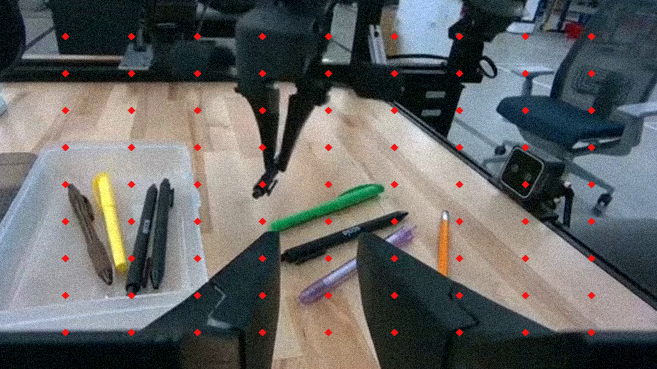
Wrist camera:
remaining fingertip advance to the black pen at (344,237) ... 21.8 centimeters
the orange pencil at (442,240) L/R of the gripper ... right
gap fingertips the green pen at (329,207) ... 28.6 centimeters
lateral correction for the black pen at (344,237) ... right by 4.3 centimeters
